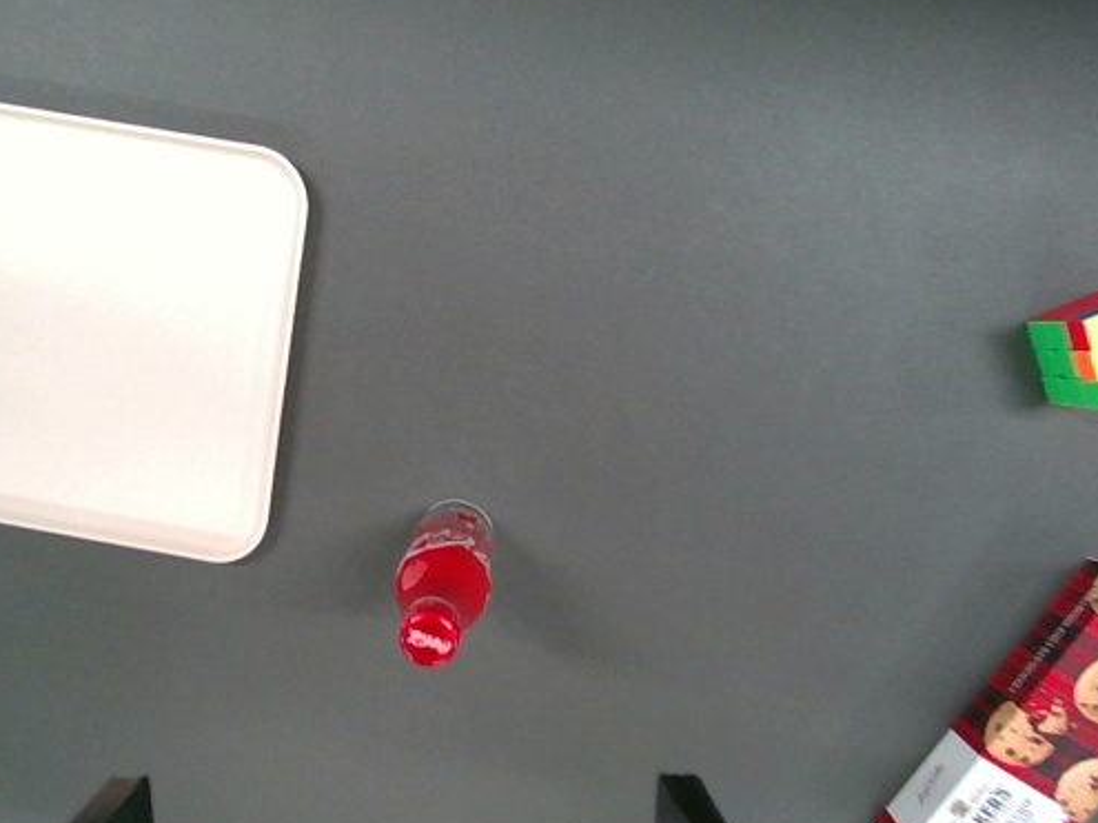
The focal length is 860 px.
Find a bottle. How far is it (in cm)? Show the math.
Position in the image: (446, 569)
Endpoints: (395, 583), (491, 583)
Apparent span = 491 - 395 = 96 px
Physical span ≈ 5.2 cm
Depth = focal length × physical span / apparent span = 860 × 5.2 / 96 = 46.6 cm
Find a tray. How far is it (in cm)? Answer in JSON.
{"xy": [7, 313], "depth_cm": 55.7}
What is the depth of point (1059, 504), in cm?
55.3
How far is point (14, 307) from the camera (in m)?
0.556
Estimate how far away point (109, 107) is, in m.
0.532
